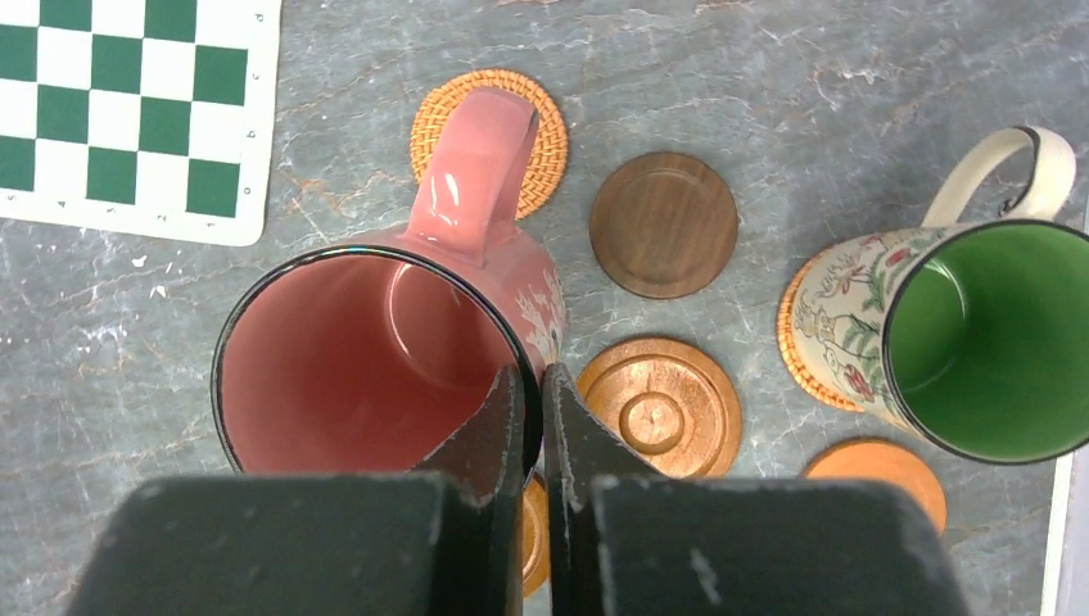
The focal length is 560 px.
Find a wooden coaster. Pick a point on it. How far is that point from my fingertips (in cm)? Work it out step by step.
Where the fingertips would meet: at (537, 374), depth ≈ 14.9 cm
Wooden coaster: at (663, 214), depth ≈ 34.0 cm
Forward = object depth - fingertip depth = 34.0 - 14.9 = 19.1 cm
Right of the fingertips ≈ 7.5 cm
Down from the fingertips ≈ -7.5 cm
Straight-line distance = √(forward² + right² + down²) = √(19.1² + 7.5² + (-7.5)²) = 21.8 cm
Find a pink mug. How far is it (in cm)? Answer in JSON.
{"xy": [373, 334], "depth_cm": 18.7}
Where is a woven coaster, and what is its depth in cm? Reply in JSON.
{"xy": [546, 167], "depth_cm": 34.4}
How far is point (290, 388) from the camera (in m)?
0.158
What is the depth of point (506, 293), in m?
0.137
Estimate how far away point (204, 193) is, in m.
0.370
